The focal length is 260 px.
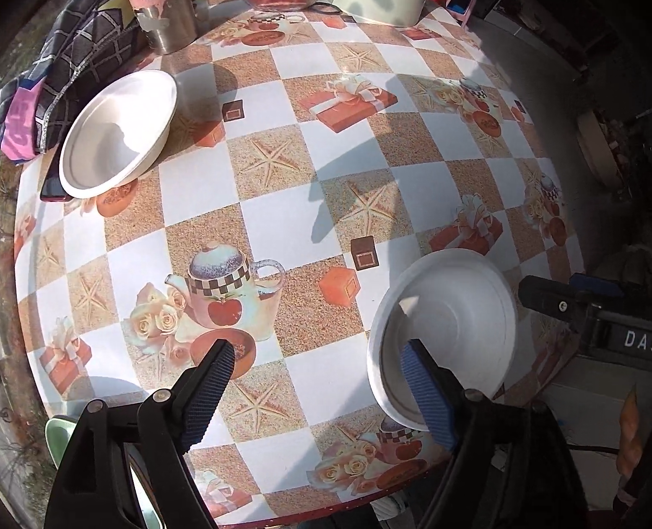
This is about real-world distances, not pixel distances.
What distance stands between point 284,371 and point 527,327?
0.742ft

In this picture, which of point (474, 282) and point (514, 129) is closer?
point (474, 282)

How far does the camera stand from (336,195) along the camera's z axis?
0.579 ft

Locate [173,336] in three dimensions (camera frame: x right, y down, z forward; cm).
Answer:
(-10.4, 4.9, 14.9)

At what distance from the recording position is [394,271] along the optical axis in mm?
176

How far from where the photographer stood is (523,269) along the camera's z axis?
19.5 centimetres

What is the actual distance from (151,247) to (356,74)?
231mm

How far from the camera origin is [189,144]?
0.541 ft

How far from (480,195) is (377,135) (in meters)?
0.105

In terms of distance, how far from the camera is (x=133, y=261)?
149 mm

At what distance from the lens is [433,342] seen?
17.0 centimetres

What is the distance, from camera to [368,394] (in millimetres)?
163

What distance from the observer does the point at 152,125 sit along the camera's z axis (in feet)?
0.524

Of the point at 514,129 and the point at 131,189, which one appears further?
the point at 514,129

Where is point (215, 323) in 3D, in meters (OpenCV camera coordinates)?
(-0.072, 0.039, 0.155)

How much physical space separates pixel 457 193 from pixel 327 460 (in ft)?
0.778

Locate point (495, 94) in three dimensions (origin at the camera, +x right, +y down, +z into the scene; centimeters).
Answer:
(22.0, -22.3, 22.3)

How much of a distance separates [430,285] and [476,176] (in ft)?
0.387

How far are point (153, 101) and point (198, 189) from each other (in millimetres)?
98

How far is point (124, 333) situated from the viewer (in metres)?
0.142
